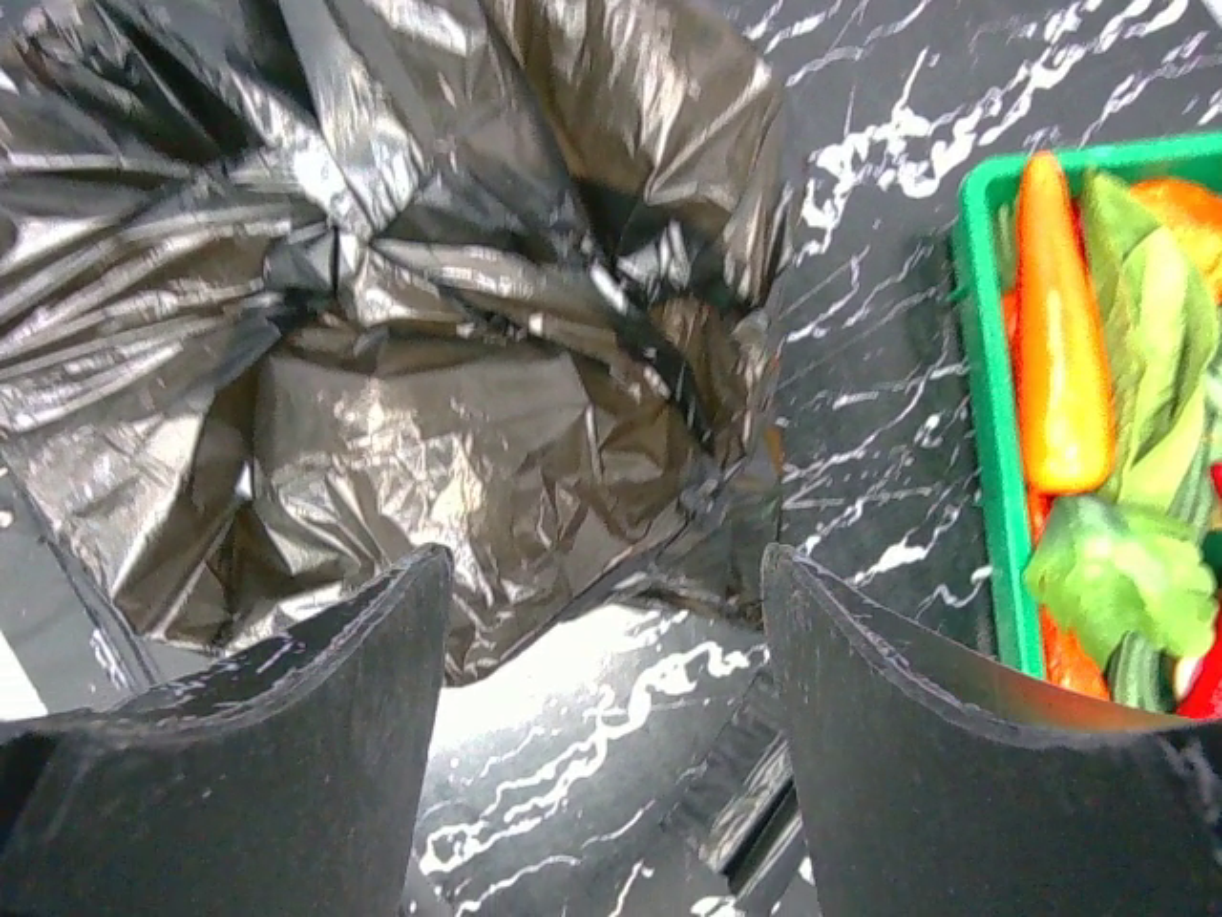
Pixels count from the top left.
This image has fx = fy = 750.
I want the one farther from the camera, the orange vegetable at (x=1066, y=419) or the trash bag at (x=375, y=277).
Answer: The orange vegetable
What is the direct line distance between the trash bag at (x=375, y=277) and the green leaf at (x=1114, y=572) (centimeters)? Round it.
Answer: 39cm
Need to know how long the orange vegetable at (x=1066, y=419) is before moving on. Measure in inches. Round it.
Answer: 7in
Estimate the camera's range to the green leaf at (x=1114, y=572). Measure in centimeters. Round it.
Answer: 38cm
